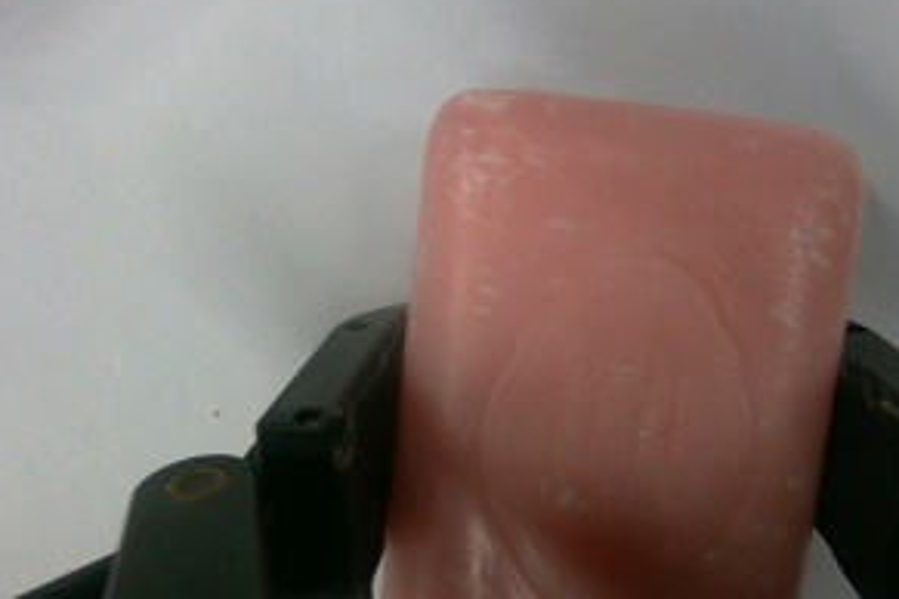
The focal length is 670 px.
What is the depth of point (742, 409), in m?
0.068
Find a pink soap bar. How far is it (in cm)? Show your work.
Position in the image: (641, 226)
Edge pixels: (402, 386), (823, 430)
Span in pixels = sqrt((823 - 402)^2 + (430 - 386)^2) = 423 px
Actual span ≈ 4.5 cm
Depth = focal length * actual span / span in pixels = 670 * 4.5 / 423 = 7.1 cm
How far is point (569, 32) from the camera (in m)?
0.103
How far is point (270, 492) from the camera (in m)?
0.064
